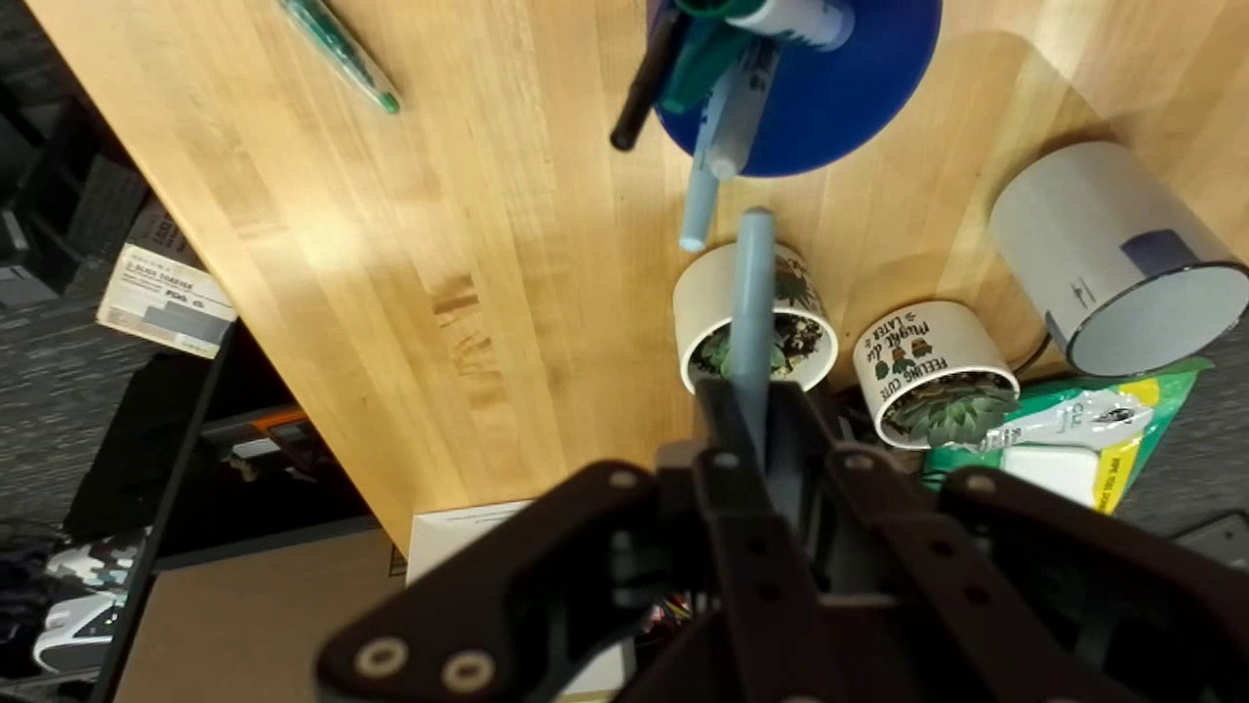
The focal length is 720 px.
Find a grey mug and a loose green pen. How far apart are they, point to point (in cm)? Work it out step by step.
Grey mug: at (1088, 235), depth ≈ 30.1 cm
Loose green pen: at (342, 59), depth ≈ 27.7 cm
Gap across the image ≈ 31.0 cm
Depth gap = 30.1 - 27.7 = 2.4 cm
Straight-line distance = √(gap across the image² + depth gap²) = √(31.0² + 2.4²) = 31.1 cm
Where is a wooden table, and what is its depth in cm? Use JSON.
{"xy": [545, 409], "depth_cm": 47.5}
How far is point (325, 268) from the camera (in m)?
0.371
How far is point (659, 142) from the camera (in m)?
0.328
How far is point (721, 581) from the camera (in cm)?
8.9
